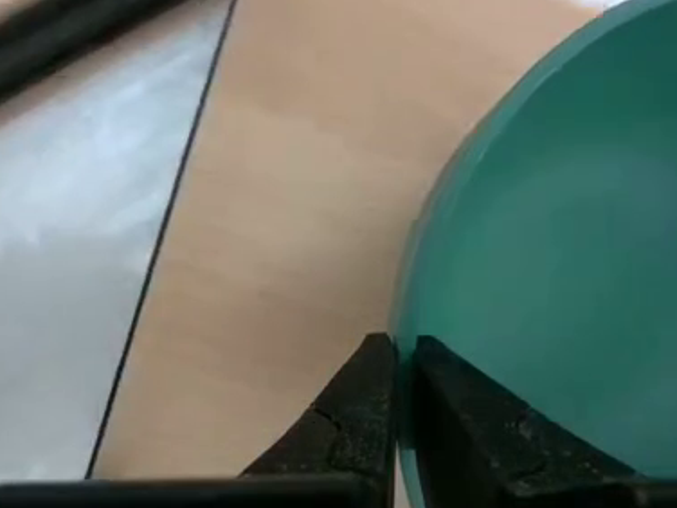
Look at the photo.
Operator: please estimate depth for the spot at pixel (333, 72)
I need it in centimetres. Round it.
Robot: 20 centimetres
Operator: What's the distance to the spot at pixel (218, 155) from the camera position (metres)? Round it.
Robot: 0.19 metres
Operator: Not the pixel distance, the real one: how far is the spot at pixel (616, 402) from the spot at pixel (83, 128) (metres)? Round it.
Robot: 0.20 metres
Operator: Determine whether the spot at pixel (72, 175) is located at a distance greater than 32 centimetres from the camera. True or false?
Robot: False
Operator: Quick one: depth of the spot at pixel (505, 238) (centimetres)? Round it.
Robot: 13 centimetres
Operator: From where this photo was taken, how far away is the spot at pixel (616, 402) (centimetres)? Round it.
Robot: 14 centimetres
